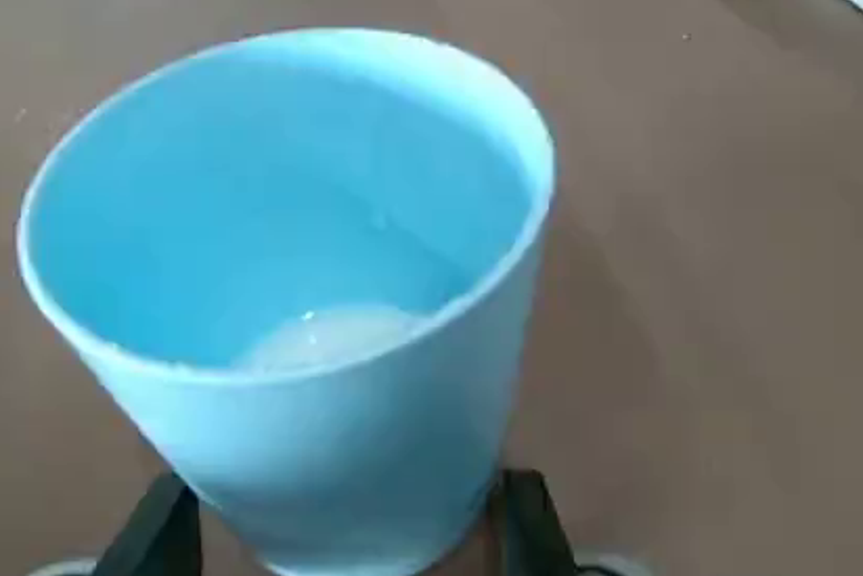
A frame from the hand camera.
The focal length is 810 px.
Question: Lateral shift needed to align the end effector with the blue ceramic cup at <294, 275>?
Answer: left 0.013 m

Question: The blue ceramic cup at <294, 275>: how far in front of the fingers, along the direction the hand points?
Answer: 0.015 m

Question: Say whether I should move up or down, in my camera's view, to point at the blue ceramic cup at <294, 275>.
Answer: up

